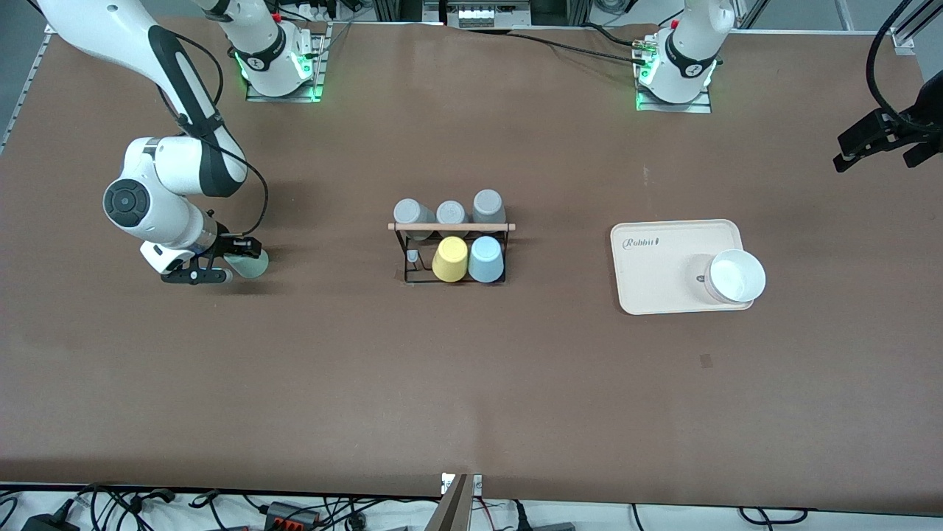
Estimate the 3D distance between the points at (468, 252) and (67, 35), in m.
0.68
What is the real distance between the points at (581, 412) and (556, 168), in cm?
58.5
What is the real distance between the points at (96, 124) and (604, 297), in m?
1.36
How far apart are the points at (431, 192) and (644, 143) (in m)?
0.55
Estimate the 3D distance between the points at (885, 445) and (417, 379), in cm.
98.3
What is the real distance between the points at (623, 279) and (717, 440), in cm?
38.3
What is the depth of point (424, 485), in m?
0.97
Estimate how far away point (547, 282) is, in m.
1.11
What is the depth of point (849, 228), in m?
1.15
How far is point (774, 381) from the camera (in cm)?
103.4
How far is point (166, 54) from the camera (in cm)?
67.4
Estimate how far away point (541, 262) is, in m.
1.12
